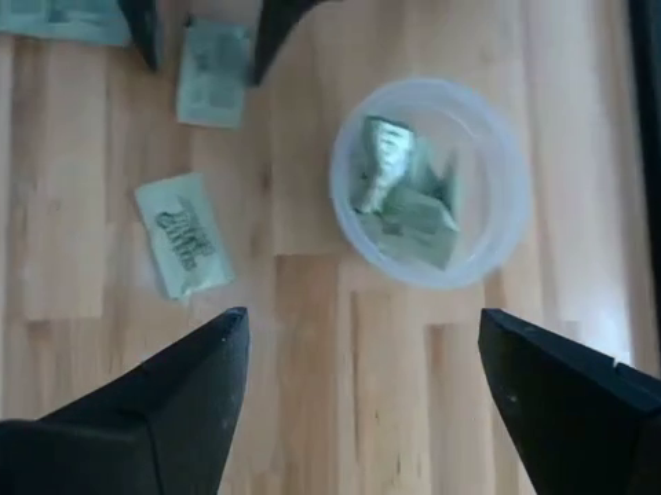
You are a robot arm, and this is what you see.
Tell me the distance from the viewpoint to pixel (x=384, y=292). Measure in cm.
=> 26.7 cm.
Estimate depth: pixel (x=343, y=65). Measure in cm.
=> 27.3 cm.
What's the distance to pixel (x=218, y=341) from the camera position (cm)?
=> 8.5 cm.
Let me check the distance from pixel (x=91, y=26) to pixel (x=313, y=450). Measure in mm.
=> 257 mm.
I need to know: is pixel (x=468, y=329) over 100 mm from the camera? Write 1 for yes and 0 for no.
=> 1
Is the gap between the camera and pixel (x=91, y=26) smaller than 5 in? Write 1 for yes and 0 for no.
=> 0
